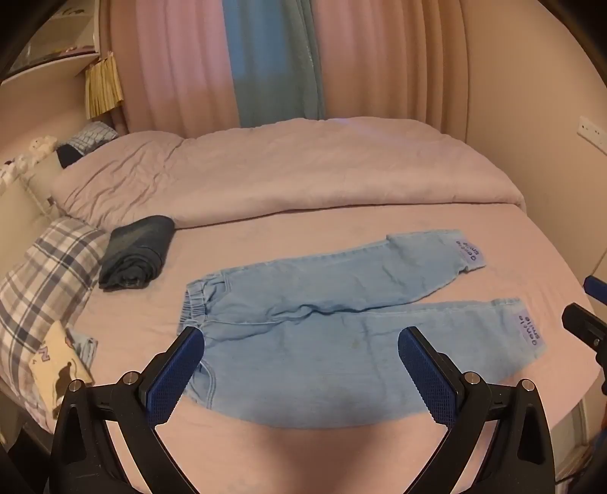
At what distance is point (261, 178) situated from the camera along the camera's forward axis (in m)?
0.605

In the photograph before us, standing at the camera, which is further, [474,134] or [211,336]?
[474,134]

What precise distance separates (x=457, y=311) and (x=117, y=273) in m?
0.716

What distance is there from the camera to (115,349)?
336mm

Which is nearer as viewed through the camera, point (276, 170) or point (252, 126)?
point (276, 170)

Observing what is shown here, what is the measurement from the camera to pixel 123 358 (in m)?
0.323

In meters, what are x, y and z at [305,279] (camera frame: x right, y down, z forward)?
(0.007, 0.042, 0.432)

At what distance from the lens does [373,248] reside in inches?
18.72

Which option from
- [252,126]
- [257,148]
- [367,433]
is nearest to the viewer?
[367,433]

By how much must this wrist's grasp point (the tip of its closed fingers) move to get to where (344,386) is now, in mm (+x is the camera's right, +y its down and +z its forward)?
(60, 144, 154)

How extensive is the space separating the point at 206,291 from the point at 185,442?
27.8cm

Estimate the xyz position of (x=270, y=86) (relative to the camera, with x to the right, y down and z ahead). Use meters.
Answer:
(-0.157, -0.865, 0.955)

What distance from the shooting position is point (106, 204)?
0.579 m

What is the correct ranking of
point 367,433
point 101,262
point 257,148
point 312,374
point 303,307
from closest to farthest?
point 367,433
point 312,374
point 303,307
point 101,262
point 257,148

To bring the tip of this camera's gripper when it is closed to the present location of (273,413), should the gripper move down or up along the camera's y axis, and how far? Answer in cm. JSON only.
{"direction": "down", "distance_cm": 17.6}

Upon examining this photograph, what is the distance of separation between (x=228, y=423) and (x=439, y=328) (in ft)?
1.158

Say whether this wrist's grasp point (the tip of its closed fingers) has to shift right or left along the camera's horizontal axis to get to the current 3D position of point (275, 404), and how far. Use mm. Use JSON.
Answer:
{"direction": "left", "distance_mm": 35}

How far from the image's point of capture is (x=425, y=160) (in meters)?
0.628

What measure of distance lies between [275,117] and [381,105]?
1.860 feet

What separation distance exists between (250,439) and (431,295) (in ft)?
1.241

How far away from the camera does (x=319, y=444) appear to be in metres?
0.228

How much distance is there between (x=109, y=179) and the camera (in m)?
0.621

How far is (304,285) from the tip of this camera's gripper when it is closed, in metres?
0.293

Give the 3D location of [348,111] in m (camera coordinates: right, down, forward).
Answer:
(0.247, -0.754, 1.029)

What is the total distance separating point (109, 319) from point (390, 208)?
75.7cm

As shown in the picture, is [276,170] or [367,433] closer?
[367,433]

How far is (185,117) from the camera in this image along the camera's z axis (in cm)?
102.1
